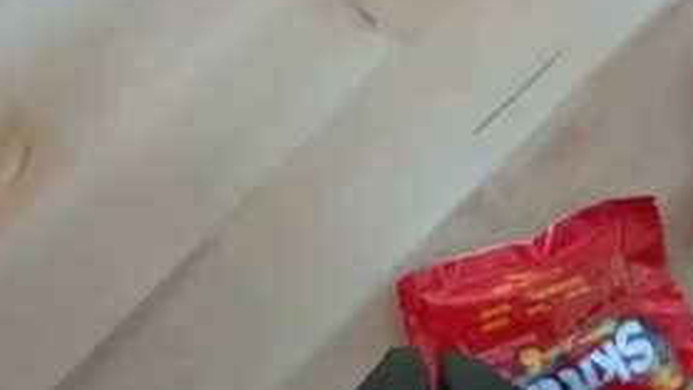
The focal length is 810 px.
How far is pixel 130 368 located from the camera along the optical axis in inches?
9.31

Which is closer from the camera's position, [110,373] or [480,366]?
[480,366]

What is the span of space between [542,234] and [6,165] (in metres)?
0.16

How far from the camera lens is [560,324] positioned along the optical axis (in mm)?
231

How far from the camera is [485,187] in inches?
9.56

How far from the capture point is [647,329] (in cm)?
23.1

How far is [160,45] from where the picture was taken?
243 mm

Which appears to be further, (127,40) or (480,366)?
(127,40)

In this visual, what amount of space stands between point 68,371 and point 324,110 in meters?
0.11

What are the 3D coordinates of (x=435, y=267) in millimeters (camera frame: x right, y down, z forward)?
(27, 22, 238)

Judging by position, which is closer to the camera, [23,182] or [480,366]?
[480,366]

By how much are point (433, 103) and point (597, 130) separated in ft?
0.17

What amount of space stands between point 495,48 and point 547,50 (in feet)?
0.05

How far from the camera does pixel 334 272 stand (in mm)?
240

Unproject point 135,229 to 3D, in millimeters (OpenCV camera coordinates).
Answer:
(-63, 11, 239)

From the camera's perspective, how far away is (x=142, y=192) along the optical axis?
24.0 cm

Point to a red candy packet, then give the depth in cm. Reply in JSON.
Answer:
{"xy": [557, 316], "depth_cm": 23.2}

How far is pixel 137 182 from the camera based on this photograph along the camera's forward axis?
0.24 m
